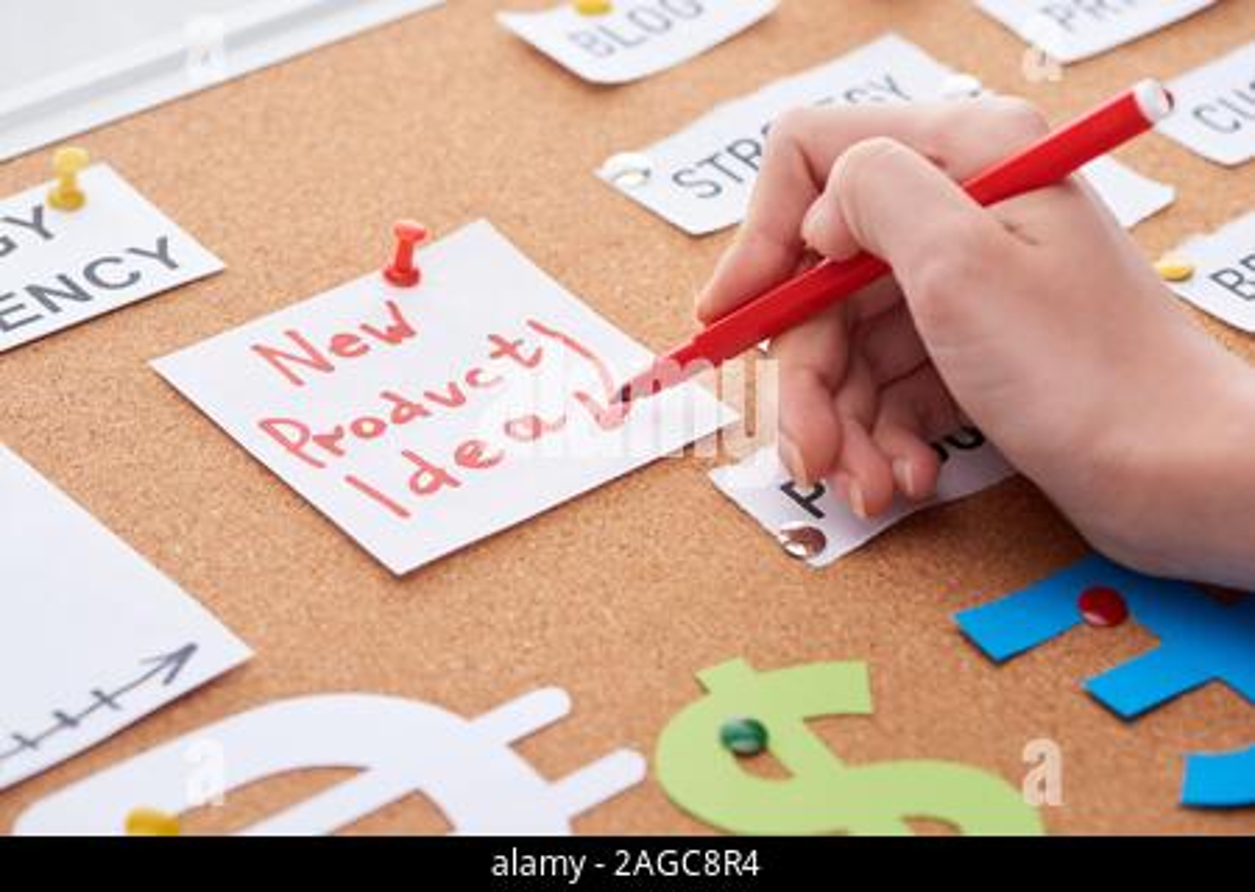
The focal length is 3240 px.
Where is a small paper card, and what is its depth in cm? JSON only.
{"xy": [439, 397], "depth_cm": 69.7}
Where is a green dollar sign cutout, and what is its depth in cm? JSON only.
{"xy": [815, 765], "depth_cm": 61.9}
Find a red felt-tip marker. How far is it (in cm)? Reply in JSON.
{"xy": [871, 266], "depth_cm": 67.2}
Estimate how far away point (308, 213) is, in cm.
75.7
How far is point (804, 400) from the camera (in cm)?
67.4
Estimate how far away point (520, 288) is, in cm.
73.1
